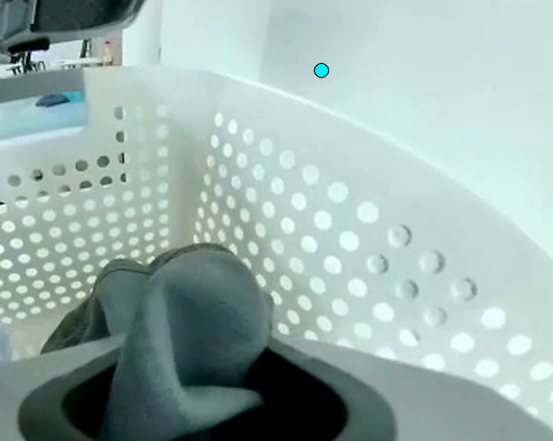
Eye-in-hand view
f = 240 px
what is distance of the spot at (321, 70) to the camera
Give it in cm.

32.4 centimeters

